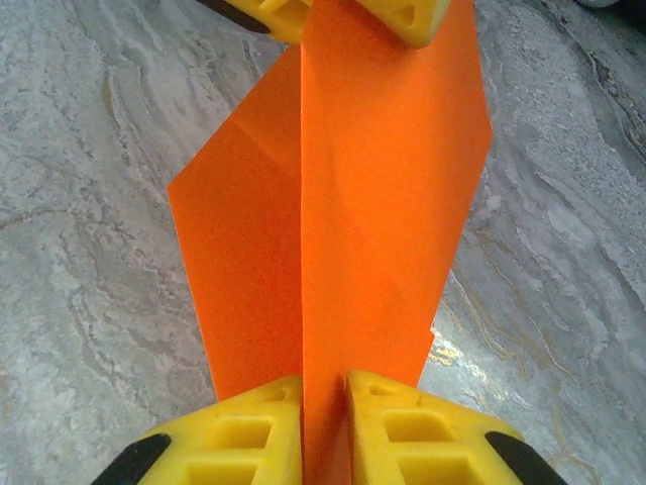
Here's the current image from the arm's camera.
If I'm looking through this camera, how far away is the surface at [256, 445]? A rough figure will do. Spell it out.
Seventy-one millimetres.
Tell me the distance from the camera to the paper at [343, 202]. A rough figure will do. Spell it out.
Ninety-two millimetres.
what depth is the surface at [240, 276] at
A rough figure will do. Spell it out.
One hundred sixteen millimetres.
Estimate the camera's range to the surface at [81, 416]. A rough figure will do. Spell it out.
Ninety-seven millimetres.
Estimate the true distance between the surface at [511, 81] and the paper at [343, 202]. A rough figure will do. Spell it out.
One hundred fifty-nine millimetres.
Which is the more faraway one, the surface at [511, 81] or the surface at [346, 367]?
The surface at [511, 81].
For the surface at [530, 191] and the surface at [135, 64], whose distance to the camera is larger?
The surface at [530, 191].
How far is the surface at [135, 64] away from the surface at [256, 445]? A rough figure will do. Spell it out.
One hundred thirty-nine millimetres.
